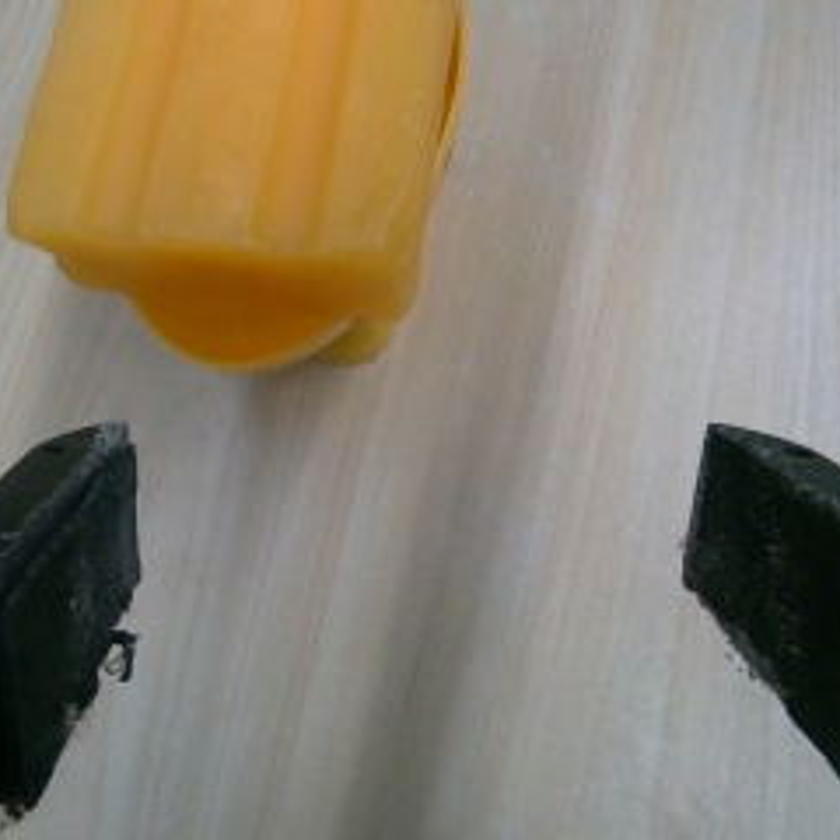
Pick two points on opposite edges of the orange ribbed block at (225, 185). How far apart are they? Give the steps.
True size: about 7.2 cm
Endpoints: (12, 185), (435, 185)
Size in the image = 435 - 12 = 423 px
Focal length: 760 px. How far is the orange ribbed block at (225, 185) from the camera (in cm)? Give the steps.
Distance from the camera = focal length * true size / size in the image = 760 * 7.2 / 423 = 12.9 cm
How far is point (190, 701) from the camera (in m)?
0.190
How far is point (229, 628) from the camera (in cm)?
19.3
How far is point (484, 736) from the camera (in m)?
0.179
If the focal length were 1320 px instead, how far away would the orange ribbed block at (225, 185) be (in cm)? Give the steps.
Distance from the camera = focal length * true size / size in the image = 1320 * 7.2 / 423 = 22.5 cm
